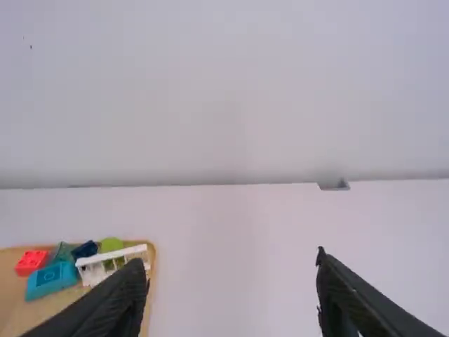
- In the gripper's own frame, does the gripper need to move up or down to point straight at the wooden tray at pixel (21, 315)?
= down
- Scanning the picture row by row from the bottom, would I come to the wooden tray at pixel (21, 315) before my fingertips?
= yes
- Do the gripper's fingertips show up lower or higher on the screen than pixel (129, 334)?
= higher
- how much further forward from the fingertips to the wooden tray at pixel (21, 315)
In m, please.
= 0.166
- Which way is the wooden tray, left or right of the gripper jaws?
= left
